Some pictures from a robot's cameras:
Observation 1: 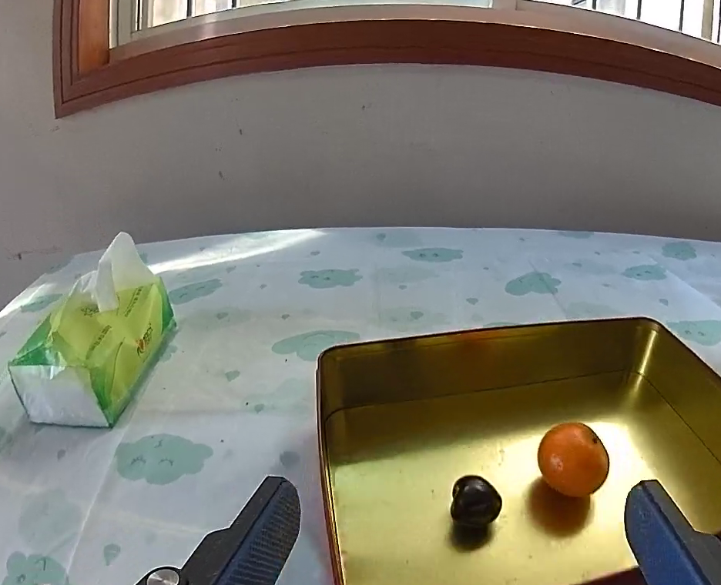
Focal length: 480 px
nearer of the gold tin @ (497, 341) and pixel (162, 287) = gold tin @ (497, 341)
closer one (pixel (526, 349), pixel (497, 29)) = pixel (526, 349)
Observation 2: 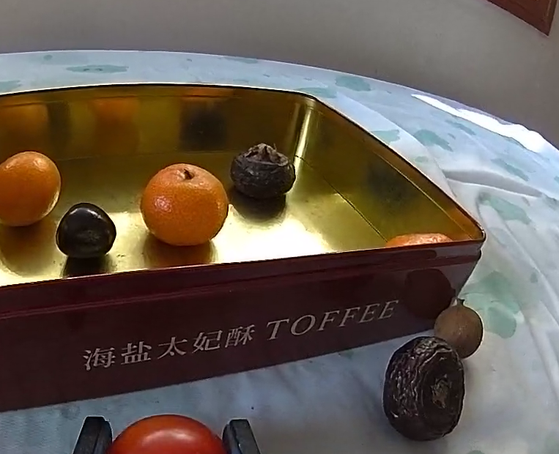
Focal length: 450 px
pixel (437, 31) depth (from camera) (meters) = 0.763
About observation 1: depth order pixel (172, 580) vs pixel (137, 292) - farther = pixel (137, 292)
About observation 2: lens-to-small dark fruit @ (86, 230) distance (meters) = 0.175
